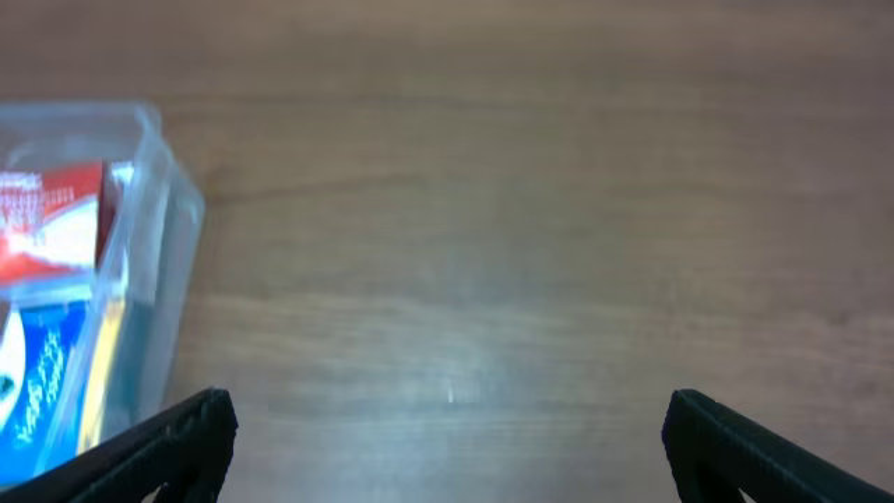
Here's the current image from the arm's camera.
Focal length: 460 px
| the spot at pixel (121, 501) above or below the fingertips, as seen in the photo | Below |
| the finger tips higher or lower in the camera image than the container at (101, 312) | Lower |
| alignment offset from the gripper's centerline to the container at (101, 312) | Left: 24.1 cm, then down: 9.9 cm |
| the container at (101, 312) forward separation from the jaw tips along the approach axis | 19.4 cm |
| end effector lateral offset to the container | Left: 24.1 cm |
